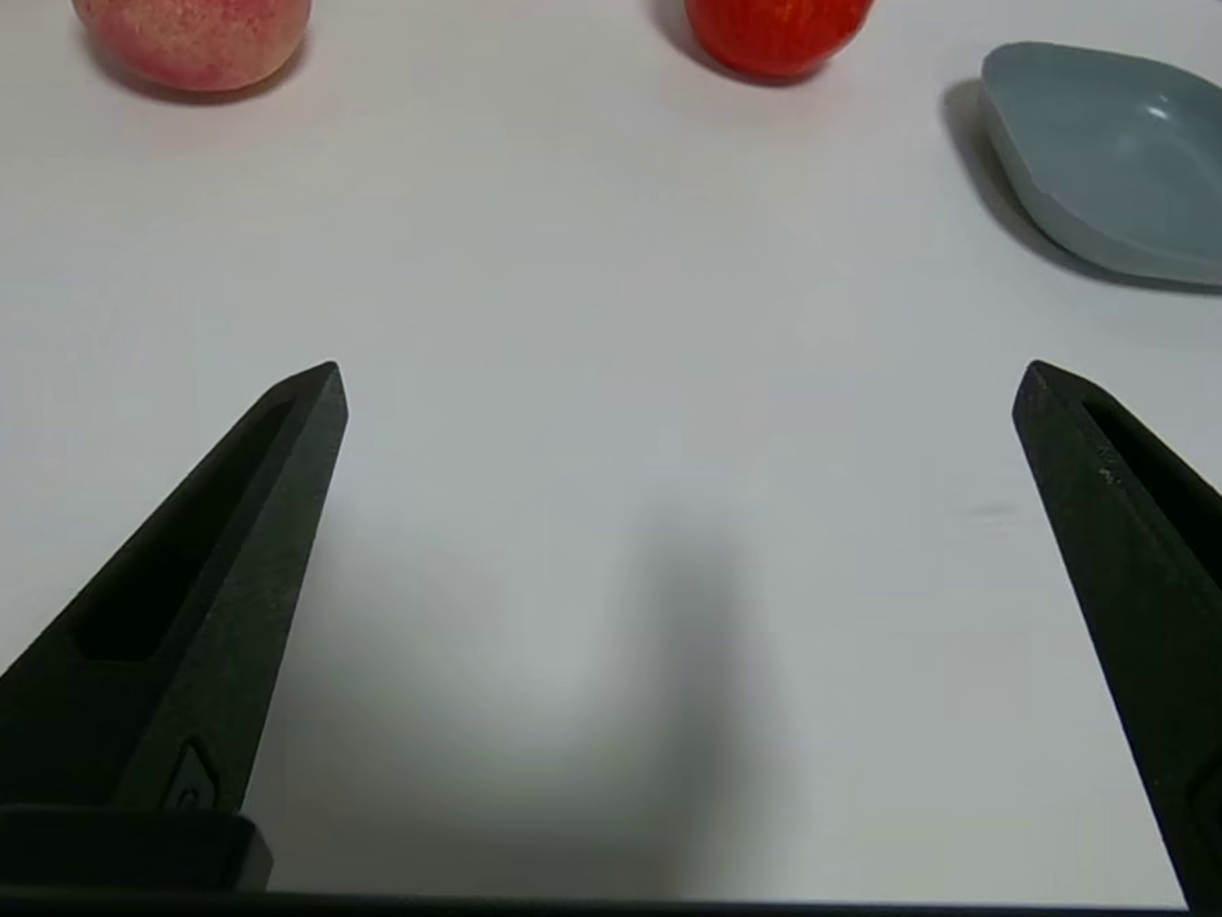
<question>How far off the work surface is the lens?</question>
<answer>The camera is at 197 mm.</answer>
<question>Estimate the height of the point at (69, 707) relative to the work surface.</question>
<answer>Its height is 124 mm.</answer>
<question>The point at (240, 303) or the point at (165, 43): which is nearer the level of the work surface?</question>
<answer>The point at (240, 303) is lower.</answer>
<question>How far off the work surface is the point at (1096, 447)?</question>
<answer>It's 126 mm up.</answer>
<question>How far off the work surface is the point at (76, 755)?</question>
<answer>It's 126 mm up.</answer>
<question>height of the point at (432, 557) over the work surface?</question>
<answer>Its height is 0 mm.</answer>
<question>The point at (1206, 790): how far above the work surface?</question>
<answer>It's 125 mm up.</answer>
